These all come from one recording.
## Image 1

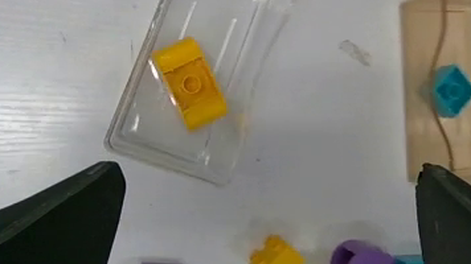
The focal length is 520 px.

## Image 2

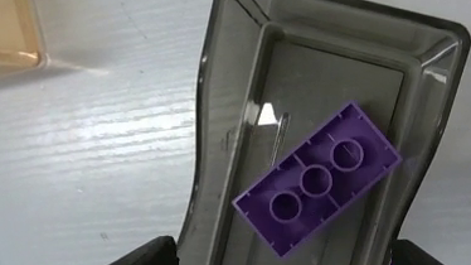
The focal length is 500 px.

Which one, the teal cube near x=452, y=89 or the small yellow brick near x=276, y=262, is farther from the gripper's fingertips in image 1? the teal cube
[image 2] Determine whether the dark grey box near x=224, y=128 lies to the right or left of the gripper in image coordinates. left
